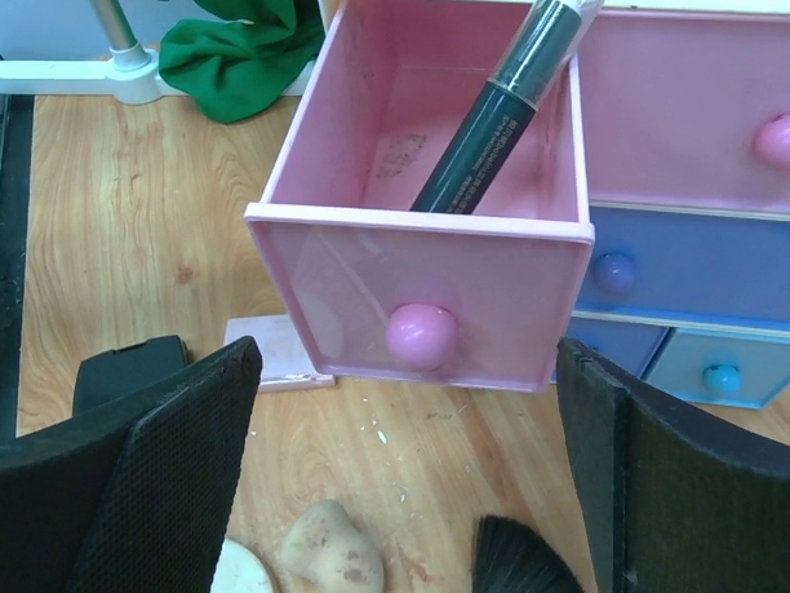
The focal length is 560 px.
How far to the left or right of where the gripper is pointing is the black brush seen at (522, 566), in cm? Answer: right by 5.2 cm
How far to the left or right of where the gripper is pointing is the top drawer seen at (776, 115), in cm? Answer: right by 11.9 cm
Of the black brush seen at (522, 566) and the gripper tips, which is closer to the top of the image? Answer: the gripper tips
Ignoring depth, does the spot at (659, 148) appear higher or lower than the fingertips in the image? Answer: higher
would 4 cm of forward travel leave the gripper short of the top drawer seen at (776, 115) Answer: yes
